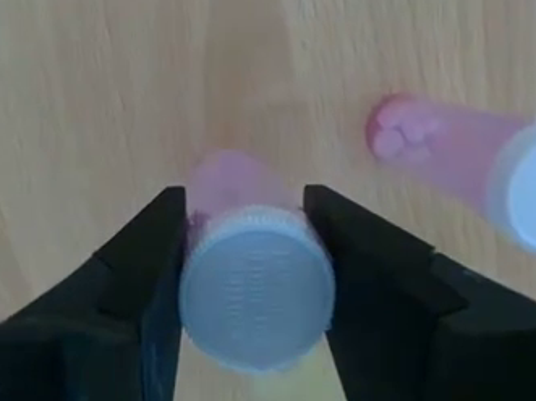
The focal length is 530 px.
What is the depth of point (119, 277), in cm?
6.9
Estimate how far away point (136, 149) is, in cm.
14.7
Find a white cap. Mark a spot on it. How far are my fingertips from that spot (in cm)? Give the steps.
Where the fingertips would meet: pixel (243, 215), depth ~ 10.9 cm
White cap: pixel (259, 285), depth ~ 8.2 cm
Ahead = object depth - fingertip depth = 8.2 - 10.9 = -2.7 cm
Right of the fingertips ~ 0.0 cm
Down from the fingertips ~ 0.6 cm
Distance = sqrt(ahead**2 + right**2 + down**2) = sqrt((-2.7)**2 + 0.0**2 + 0.6**2) = 2.8 cm
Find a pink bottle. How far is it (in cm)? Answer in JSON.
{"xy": [528, 168], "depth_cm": 9.9}
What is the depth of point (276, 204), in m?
0.086
